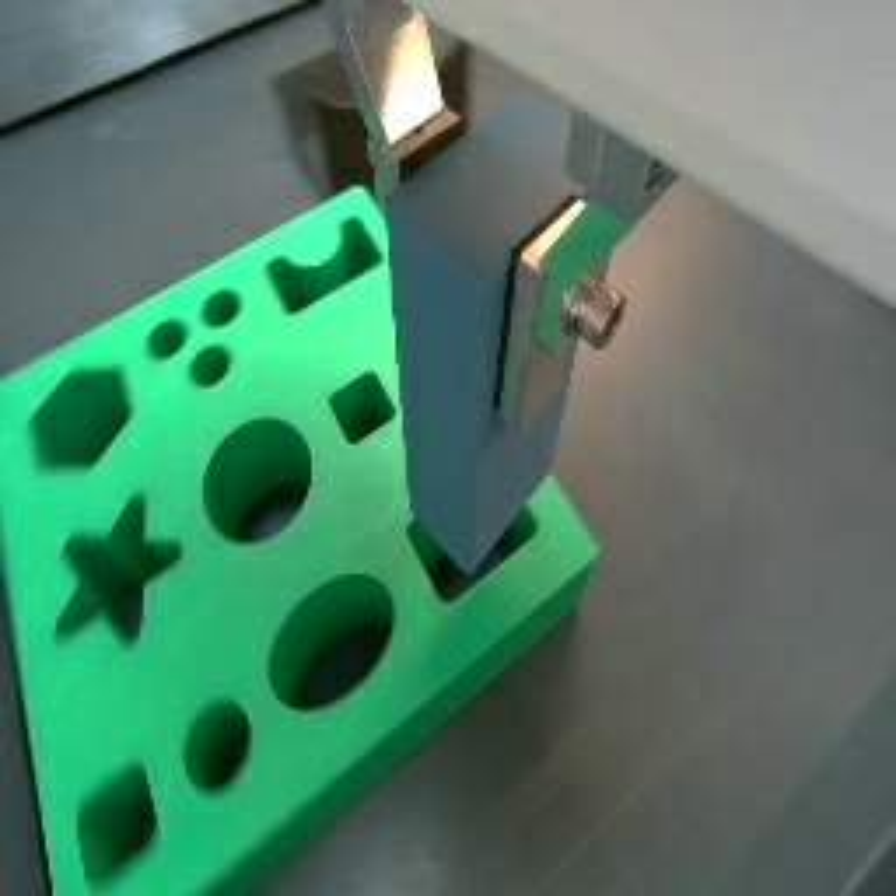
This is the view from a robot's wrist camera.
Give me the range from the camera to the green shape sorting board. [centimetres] Looks like 23.6 cm.
